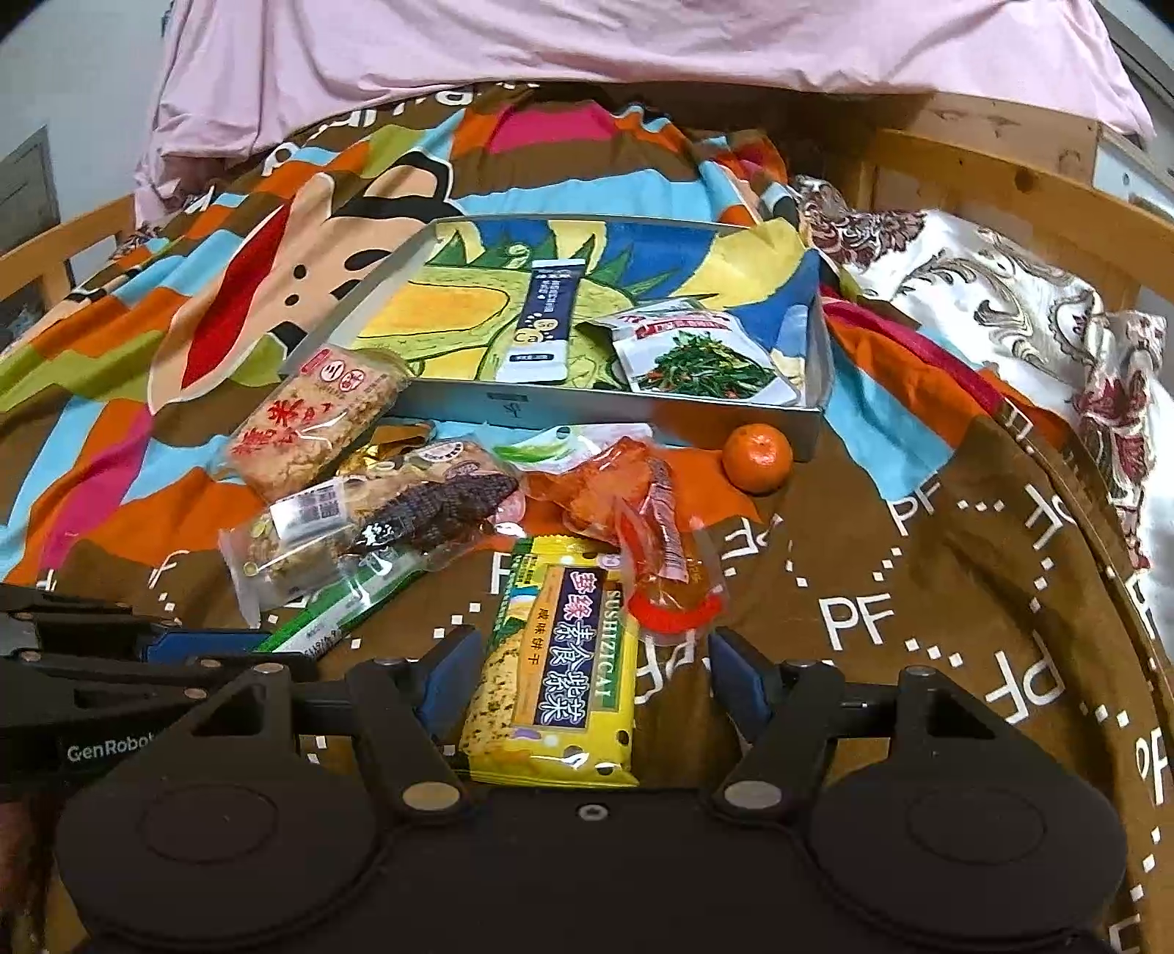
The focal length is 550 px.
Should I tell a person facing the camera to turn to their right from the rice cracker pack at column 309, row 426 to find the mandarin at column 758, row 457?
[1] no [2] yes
1
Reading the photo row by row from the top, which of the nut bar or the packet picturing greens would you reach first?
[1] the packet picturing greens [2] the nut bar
1
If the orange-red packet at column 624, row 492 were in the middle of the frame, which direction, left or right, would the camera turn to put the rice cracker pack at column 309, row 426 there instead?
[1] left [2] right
1
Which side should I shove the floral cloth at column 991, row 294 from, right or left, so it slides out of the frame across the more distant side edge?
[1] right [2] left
1
